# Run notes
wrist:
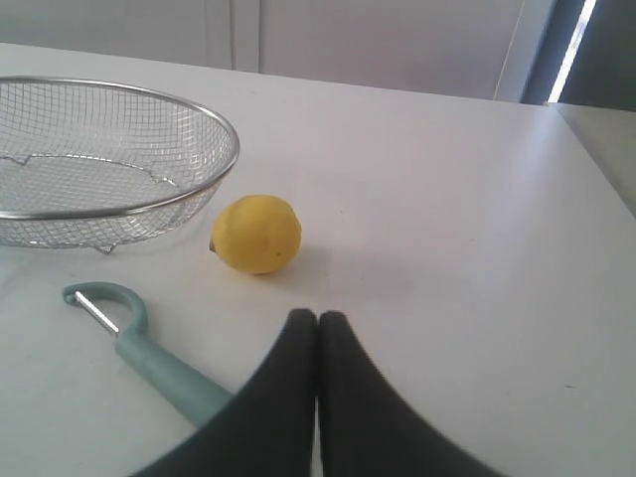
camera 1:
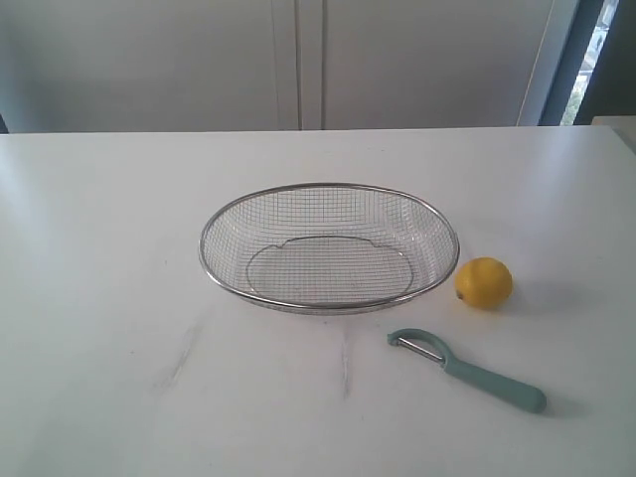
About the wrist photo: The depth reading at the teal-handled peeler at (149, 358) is 0.29 m.
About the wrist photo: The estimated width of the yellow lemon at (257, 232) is 0.06 m.
